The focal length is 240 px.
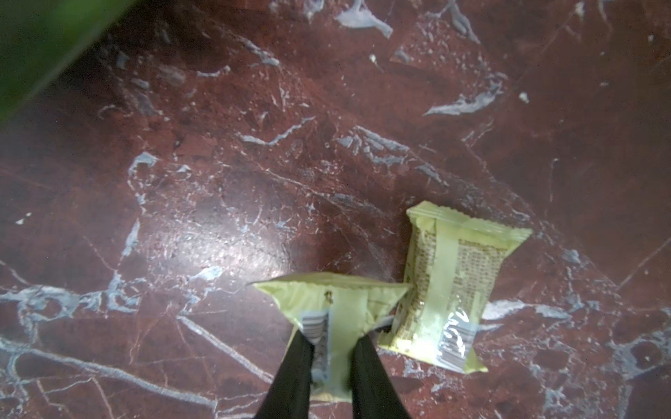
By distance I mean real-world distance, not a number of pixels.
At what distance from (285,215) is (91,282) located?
11.5 centimetres

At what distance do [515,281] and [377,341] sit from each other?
83mm

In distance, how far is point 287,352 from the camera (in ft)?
0.262

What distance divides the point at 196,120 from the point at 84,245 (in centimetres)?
9.0

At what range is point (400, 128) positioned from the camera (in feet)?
0.380

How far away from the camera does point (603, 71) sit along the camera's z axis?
0.111m

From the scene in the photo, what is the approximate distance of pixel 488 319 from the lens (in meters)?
0.136

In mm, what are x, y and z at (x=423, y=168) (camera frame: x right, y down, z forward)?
(48, -18, 119)

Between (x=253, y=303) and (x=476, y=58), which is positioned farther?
(x=253, y=303)

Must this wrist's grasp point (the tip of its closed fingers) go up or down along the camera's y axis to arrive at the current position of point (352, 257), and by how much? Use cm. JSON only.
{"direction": "up", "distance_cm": 2.5}

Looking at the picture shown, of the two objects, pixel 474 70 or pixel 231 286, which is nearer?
pixel 474 70

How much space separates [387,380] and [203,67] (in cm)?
13.8

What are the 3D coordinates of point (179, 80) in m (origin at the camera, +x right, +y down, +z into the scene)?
(-0.071, -0.056, 0.112)

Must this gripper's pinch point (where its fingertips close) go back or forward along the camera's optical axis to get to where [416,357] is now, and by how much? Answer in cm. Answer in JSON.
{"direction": "forward", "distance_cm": 2.4}

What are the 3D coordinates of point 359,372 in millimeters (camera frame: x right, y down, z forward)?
(9, 47, 71)

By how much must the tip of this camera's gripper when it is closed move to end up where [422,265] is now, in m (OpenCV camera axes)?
(0.044, -0.024, 0.018)

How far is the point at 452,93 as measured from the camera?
0.112 meters

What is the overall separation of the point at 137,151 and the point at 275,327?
114 mm

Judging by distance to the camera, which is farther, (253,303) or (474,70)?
(253,303)

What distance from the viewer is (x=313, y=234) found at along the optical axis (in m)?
0.126

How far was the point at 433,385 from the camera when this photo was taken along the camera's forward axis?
0.145m

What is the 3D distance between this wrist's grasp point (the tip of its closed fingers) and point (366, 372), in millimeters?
27

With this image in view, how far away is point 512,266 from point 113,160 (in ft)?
0.709

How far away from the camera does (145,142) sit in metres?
0.117

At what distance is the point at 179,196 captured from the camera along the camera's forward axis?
122mm
